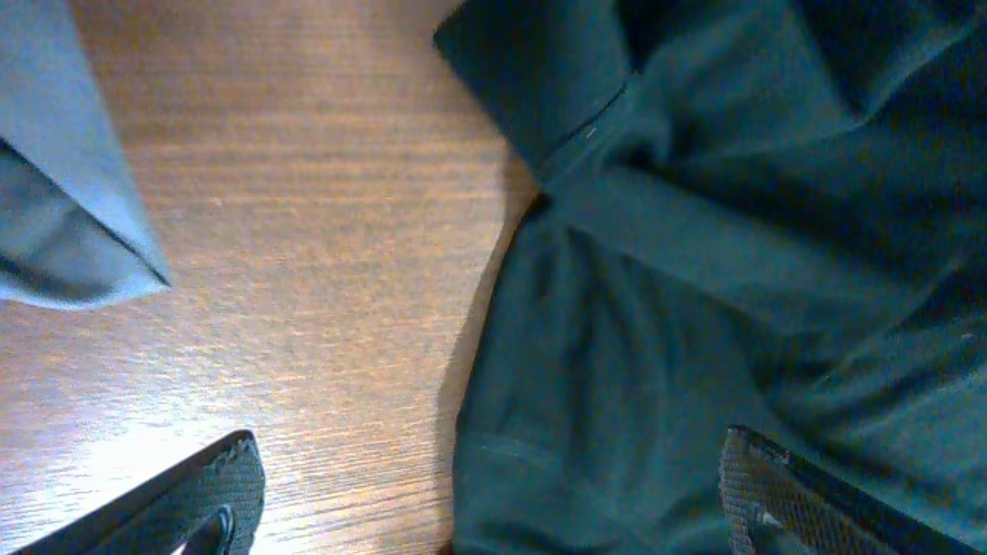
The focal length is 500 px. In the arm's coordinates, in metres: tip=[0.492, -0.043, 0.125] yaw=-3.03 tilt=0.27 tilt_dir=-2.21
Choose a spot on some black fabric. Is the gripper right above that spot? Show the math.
Black fabric: at (710, 278)
Going straight down, the gripper lands at: (438, 279)
Gap right in the image ≈ 0.130 m
Gap up in the image ≈ -0.004 m
Image right, in the arm's axes = (cos(yaw), sin(yaw)) = (cos(-3.03), sin(-3.03)) = (-0.994, -0.111)
Image up, in the arm's axes = (-sin(yaw), cos(yaw)) = (0.111, -0.994)
Move = gap right × image right + gap up × image up = 0.130 × (-0.994, -0.111) + (-0.004) × (0.111, -0.994) = (-0.130, -0.010) m
Goal = tip + move = (0.492, -0.043) + (-0.130, -0.010) = (0.362, -0.053) m
Distance to move = √((-0.130)² + (-0.010)²) = 0.130 m
Lined up (within 0.02 m)? 0.130 ≥ 0.02, so no
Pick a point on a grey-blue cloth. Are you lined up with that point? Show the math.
Grey-blue cloth: at (62, 202)
Going straight down, the gripper lands at: (438, 279)
Gap right in the image ≈ -0.102 m
Gap up in the image ≈ 0.042 m
Image right, in the arm's axes = (cos(yaw), sin(yaw)) = (cos(-3.03), sin(-3.03)) = (-0.994, -0.111)
Image up, in the arm's axes = (-sin(yaw), cos(yaw)) = (0.111, -0.994)
Move = gap right × image right + gap up × image up = -0.102 × (-0.994, -0.111) + 0.042 × (0.111, -0.994) = (0.106, -0.030) m
Goal = tip + move = (0.492, -0.043) + (0.106, -0.030) = (0.598, -0.073) m
Distance to move = √(0.106² + (-0.030)²) = 0.110 m
Lined up (within 0.02 m)? 0.110 ≥ 0.02, so no
